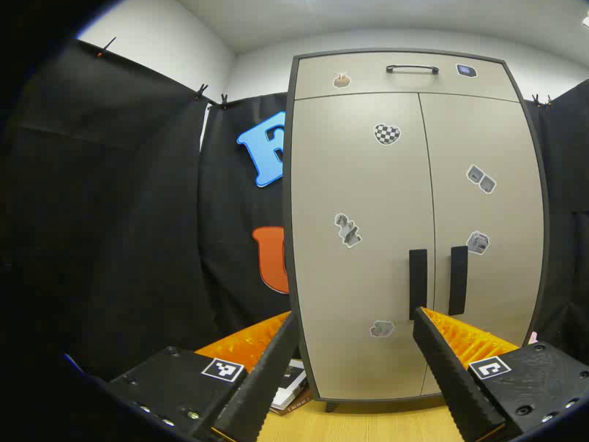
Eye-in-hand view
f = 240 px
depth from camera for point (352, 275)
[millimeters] about 397 mm
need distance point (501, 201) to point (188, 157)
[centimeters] about 103.3 cm
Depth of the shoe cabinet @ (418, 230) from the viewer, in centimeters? about 36.2 cm
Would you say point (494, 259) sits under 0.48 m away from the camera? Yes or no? yes
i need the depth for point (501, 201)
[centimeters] about 29.7 cm
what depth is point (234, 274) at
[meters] about 0.923 m
